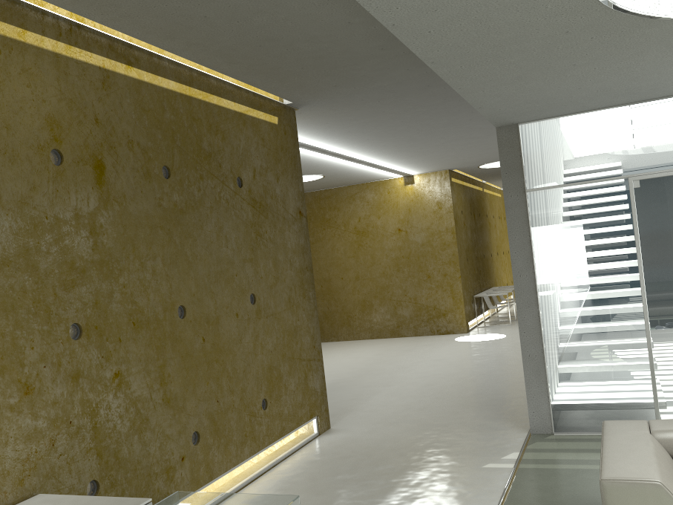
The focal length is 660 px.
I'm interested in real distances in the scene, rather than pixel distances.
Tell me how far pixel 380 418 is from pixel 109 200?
3942 millimetres

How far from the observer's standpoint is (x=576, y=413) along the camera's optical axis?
558 centimetres

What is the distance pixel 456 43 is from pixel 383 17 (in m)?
0.61

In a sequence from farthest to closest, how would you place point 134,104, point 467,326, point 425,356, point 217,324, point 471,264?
point 471,264
point 467,326
point 425,356
point 217,324
point 134,104

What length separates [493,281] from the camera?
54.1 ft

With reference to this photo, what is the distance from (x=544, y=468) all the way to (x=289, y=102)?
4.05 metres

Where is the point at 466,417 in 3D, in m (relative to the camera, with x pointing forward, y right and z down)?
(6.54, 1.30, 1.65)

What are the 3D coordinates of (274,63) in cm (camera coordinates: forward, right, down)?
(524, -49, -150)

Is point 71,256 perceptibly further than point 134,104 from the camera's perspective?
No

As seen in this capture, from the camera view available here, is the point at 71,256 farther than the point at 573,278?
No

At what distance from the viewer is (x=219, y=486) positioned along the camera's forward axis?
4.91m

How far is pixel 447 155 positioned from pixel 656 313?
6.41 metres

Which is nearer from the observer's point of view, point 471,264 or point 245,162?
point 245,162

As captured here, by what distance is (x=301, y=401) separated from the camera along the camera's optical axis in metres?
6.21

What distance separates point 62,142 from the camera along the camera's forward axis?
3.83 metres

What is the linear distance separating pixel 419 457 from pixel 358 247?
8728 mm

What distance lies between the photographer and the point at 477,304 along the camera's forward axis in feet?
47.1

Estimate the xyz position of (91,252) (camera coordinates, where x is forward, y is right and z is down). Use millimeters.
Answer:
(3937, -1461, -2)

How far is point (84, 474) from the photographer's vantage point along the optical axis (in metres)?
3.70

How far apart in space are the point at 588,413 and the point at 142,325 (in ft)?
12.2

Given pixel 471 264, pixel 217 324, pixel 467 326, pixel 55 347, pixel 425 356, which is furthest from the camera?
pixel 471 264

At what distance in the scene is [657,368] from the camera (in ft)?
17.4

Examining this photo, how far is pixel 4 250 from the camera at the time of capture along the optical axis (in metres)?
3.38
